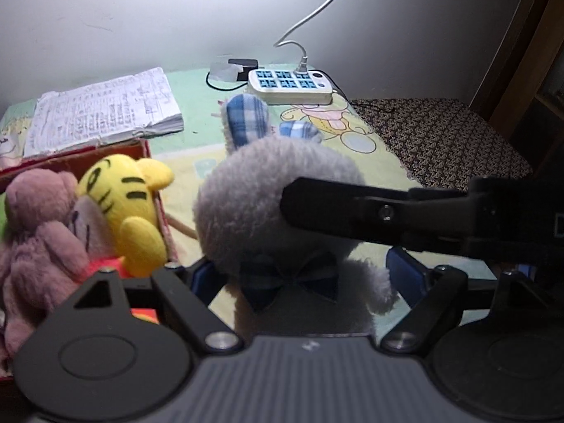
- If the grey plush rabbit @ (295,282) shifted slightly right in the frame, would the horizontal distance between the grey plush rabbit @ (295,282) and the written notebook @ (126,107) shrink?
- no
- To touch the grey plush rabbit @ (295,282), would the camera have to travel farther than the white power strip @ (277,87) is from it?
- no
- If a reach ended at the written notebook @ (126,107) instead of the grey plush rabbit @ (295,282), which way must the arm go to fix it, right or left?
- right
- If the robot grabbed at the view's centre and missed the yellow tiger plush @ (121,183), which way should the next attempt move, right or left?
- left
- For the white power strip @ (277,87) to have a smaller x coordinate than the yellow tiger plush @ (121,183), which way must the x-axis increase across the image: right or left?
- left
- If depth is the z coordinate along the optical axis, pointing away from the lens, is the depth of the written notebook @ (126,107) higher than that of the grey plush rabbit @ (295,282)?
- yes
